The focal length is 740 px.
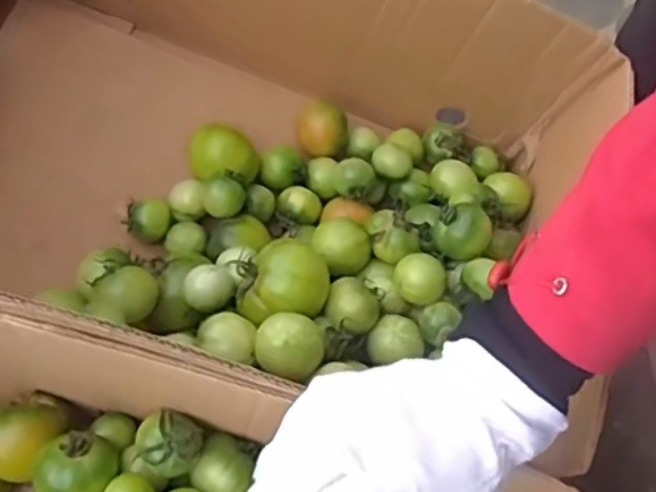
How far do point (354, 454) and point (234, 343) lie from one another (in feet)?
0.557

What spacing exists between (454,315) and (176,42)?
0.372 meters

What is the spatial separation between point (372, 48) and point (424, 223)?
0.557ft

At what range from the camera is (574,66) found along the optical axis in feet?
1.956

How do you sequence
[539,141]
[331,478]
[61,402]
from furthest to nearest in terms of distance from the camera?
[539,141] > [61,402] > [331,478]

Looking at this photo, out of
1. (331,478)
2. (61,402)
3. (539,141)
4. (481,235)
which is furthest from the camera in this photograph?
(539,141)

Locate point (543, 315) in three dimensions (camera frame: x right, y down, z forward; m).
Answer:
(0.110, 0.035, 0.372)

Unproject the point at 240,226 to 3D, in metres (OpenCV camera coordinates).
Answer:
(-0.070, -0.017, 0.612)

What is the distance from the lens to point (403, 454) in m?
0.355

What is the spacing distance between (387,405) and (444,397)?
0.030 metres

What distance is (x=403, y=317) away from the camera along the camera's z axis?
21.68 inches

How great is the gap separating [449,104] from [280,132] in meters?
0.172

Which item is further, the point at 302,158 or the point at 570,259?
the point at 302,158

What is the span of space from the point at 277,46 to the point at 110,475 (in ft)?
1.312

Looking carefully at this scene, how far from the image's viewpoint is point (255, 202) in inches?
25.39

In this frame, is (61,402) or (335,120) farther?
(335,120)

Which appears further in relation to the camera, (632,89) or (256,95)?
(256,95)

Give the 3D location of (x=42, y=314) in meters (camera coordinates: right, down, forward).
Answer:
(-0.147, 0.035, 0.395)

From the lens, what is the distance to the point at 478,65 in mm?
633

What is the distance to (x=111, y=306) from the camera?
0.523 m

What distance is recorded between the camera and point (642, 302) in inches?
14.16

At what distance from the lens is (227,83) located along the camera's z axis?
0.719m

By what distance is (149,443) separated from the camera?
1.536 ft
